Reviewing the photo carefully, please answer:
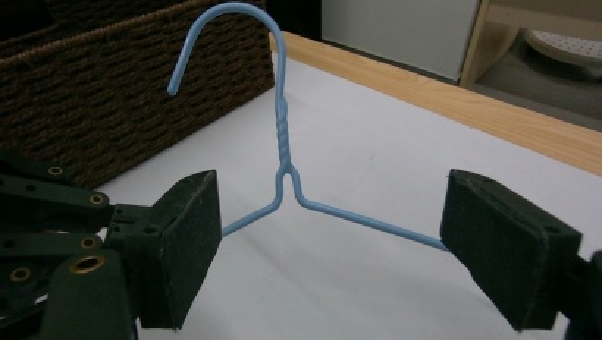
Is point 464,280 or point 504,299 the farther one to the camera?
point 464,280

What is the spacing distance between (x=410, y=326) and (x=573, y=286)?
0.462 ft

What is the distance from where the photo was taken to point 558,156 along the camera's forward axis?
29.7cm

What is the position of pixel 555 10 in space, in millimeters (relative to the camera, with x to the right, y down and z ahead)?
(819, -512, 1012)

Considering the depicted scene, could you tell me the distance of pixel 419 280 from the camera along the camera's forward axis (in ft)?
0.679

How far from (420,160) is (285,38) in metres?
0.359

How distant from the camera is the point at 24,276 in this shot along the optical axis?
4.39 inches

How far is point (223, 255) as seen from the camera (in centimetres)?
23.3

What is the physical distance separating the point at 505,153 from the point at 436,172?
0.068m

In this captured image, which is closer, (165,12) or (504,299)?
(504,299)

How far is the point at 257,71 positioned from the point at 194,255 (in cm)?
31.6

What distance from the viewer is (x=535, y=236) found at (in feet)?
0.219

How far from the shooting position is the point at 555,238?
6.4 centimetres

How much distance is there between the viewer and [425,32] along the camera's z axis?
4.327 ft

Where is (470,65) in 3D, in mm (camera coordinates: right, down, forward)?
(685, -424, 1276)

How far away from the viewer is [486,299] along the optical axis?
19.4cm

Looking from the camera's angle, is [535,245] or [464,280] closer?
[535,245]
